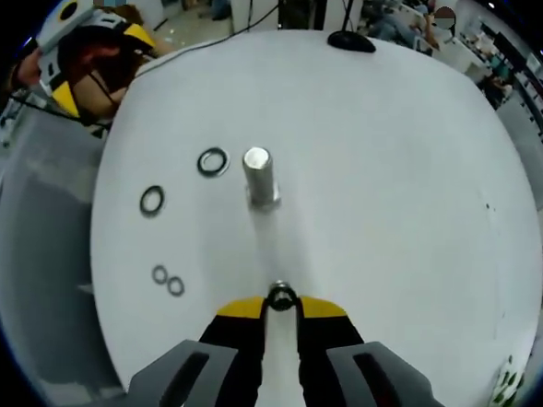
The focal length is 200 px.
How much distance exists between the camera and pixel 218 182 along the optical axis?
0.615 feet

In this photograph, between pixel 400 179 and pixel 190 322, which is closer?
pixel 190 322

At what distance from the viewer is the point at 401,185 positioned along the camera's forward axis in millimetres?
182

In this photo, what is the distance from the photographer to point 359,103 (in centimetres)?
22.4

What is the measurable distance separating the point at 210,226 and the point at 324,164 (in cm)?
12.6

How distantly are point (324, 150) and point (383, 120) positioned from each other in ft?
0.363

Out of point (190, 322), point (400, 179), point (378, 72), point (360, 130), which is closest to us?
point (190, 322)

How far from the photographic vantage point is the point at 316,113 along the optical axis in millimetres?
216

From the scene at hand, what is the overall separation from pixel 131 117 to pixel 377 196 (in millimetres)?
365

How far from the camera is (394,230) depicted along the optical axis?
0.166 meters

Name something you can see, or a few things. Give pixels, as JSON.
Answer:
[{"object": "small washer", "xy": [281, 296]}]

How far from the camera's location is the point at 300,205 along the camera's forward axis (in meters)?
0.177

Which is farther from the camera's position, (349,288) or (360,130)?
(360,130)

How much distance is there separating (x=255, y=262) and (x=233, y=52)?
1.183ft

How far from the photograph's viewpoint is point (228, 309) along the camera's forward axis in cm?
8.5

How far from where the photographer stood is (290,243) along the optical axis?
6.54 inches

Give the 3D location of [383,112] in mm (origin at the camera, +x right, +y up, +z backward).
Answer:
(154, 129, -220)

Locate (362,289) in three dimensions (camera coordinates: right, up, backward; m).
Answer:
(0.082, -0.077, -0.149)
